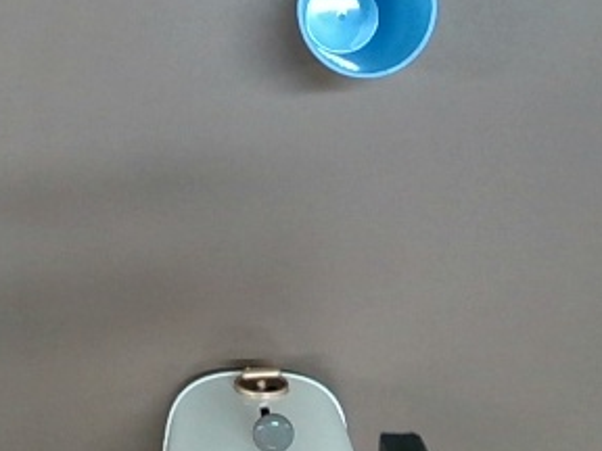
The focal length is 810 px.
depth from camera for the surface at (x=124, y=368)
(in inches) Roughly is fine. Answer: Approximately 25 inches
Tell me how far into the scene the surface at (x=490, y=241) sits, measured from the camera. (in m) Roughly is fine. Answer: Approximately 0.63 metres
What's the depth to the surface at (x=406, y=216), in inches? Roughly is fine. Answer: Approximately 24 inches
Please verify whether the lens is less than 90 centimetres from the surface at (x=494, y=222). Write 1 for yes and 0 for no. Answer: 1
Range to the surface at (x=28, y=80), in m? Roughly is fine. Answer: Approximately 0.57 metres
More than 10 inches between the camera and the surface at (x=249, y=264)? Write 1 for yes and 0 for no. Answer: 1
